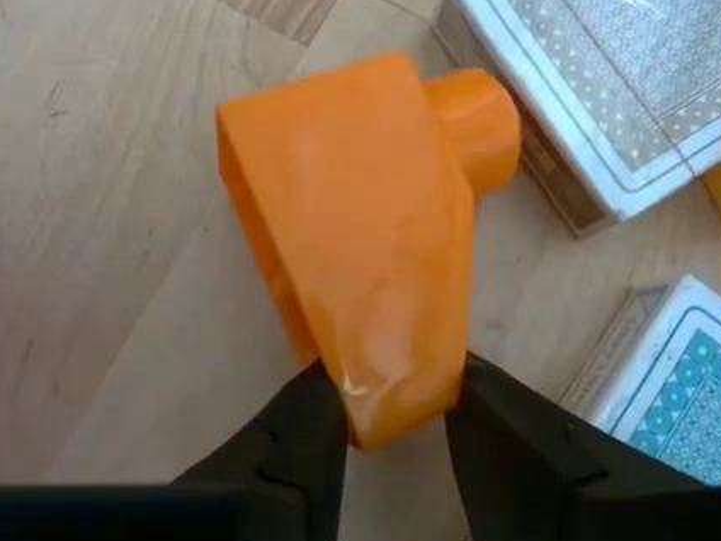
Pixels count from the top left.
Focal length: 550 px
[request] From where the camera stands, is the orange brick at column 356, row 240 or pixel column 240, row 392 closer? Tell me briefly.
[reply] The orange brick at column 356, row 240, I think.
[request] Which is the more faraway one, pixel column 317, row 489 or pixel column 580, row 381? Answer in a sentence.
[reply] Pixel column 580, row 381 sits farther back.
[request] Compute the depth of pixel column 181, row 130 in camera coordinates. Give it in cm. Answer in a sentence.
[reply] It's roughly 13.3 cm from the lens.
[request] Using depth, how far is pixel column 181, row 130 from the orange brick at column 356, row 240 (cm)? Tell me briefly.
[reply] Around 6.5 cm.
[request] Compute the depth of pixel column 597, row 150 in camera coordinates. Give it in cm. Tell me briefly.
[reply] Somewhere near 11.8 cm.
